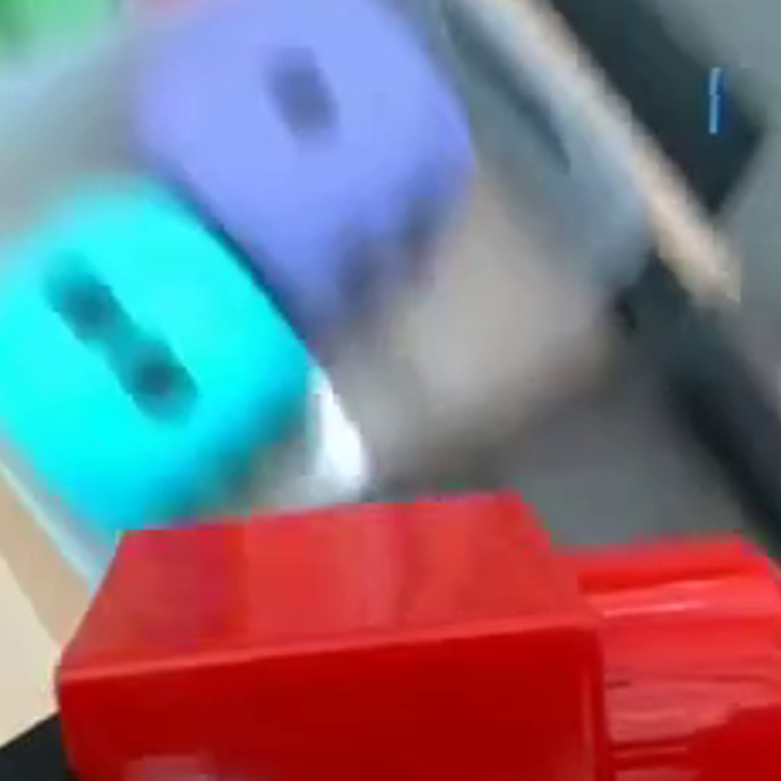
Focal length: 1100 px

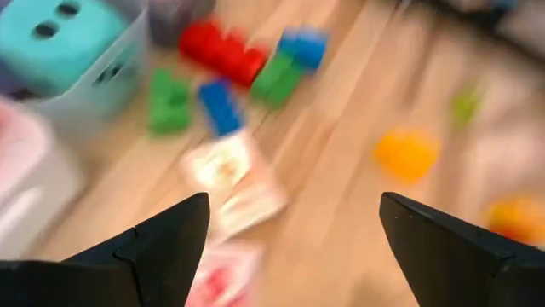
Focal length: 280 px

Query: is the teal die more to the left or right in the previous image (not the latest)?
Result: Left.
